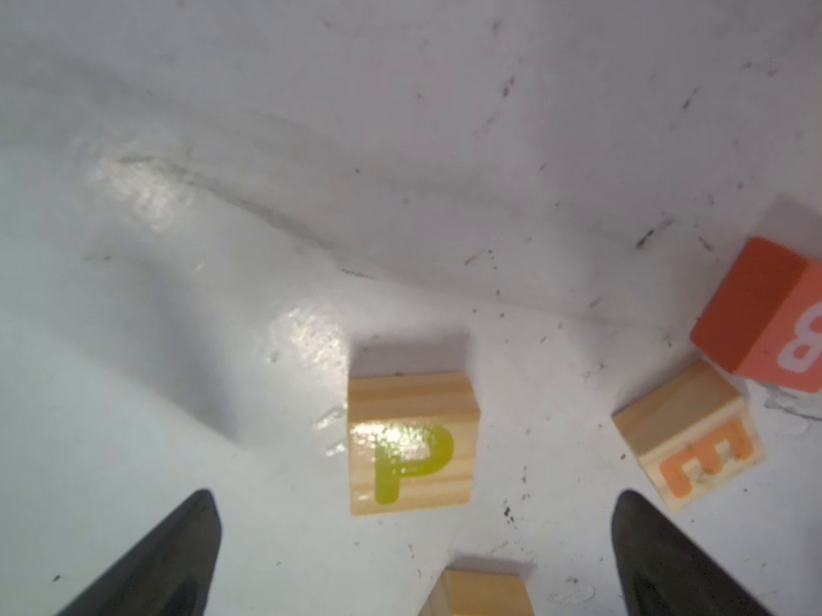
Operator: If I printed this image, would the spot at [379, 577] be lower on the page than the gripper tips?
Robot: yes
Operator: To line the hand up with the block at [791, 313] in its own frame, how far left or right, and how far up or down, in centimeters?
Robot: right: 8.3 centimeters / up: 3.7 centimeters
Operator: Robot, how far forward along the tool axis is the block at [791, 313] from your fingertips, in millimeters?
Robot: 20 millimeters
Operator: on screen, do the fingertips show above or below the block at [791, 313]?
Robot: below
